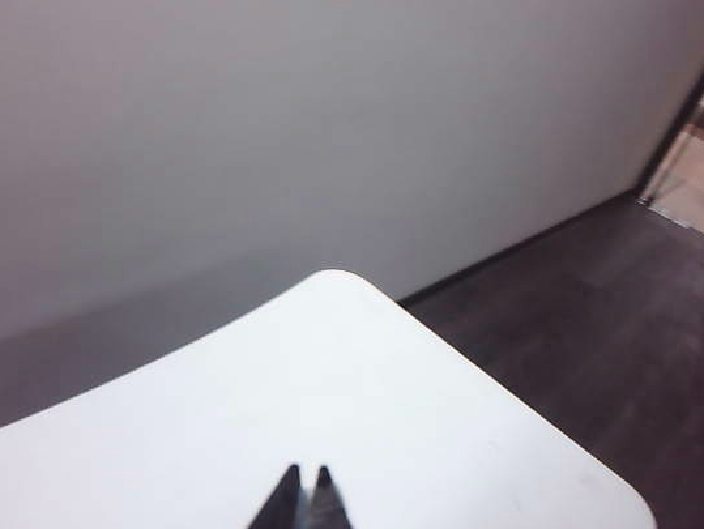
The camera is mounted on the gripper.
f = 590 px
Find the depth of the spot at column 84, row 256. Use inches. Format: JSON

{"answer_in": 34.1}

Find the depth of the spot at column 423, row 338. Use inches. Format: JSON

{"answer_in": 28.4}

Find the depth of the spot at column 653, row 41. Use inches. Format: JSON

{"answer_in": 69.5}

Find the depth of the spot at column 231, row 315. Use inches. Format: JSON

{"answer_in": 46.9}

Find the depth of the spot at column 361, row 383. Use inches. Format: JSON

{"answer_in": 24.8}

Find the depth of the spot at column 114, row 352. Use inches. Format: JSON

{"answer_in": 40.4}

